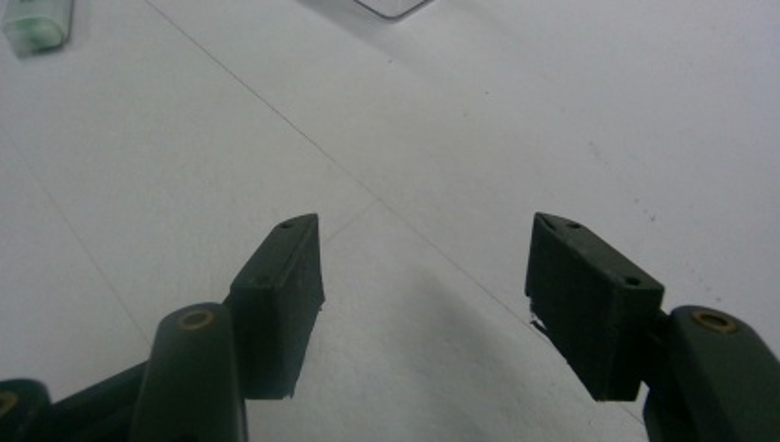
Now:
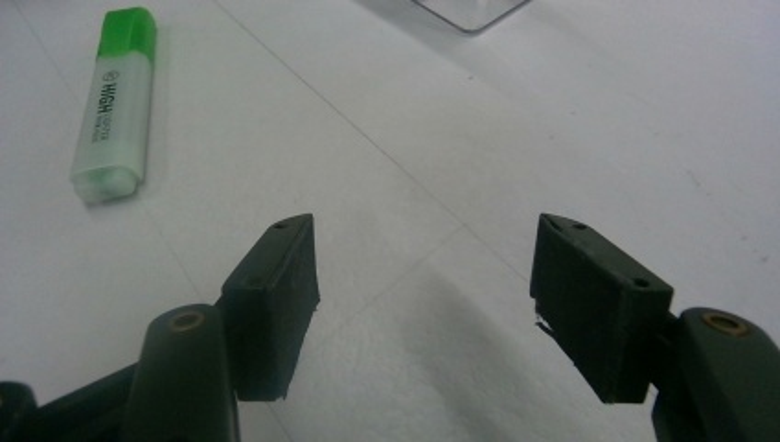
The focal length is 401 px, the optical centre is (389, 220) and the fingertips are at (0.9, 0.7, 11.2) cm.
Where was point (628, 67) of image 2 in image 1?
[537, 49]
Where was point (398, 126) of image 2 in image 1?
[318, 108]
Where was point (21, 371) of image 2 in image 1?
out of view
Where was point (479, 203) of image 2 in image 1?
[394, 178]
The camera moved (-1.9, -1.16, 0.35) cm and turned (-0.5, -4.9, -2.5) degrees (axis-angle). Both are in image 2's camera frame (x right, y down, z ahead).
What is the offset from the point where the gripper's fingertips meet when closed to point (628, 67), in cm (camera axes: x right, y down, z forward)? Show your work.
In image 1: (537, 49)
Lens distortion: small
Without the rotation = (537, 49) rotated by (0.5, 4.9, 2.5) degrees = (586, 46)
Disparity in x = 586 - 628 = -42 px
Pixels from centre = 586 - 389 = 197 px
Depth = (focal length * move right - pixels from centre * move ahead) / disparity = (401 * (-1.9) - 197 * 0.35) / (-42) = (-761.9 - 68.95) / (-42) = -830.85 / (-42) = 19.8 cm
Right of the camera = (x - centre x) * depth / focal length = (628 - 389) * 19.8 / 401 = 11.8 cm
Down from the camera = (y - centre y) * depth / focal length = (67 - 220) * 19.8 / 401 = -7.6 cm
Offset = (right, down, depth) - fingertips = (11.8, -7.6, 19.8) - (0.9, 0.7, 11.2) = (10.9, -8.3, 8.6) cm
Between the fingers? no
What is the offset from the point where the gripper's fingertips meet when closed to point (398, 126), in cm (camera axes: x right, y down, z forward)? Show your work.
In image 1: (318, 108)
Lens distortion: small
Without the rotation = (318, 108) rotated by (0.5, 4.9, 2.5) degrees = (358, 103)
Disparity in x = 358 - 398 = -40 px
Pixels from centre = 358 - 389 = -31 px
Depth = (focal length * move right - pixels from centre * move ahead) / disparity = (401 * (-1.9) - (-31) * 0.35) / (-40) = (-761.9 - (-10.85)) / (-40) = -751.05 / (-40) = 18.8 cm
Right of the camera = (x - centre x) * depth / focal length = (398 - 389) * 18.8 / 401 = 0.4 cm
Down from the camera = (y - centre y) * depth / focal length = (126 - 220) * 18.8 / 401 = -4.4 cm
Offset = (right, down, depth) - fingertips = (0.4, -4.4, 18.8) - (0.9, 0.7, 11.2) = (-0.5, -5.1, 7.6) cm
Between the fingers? no
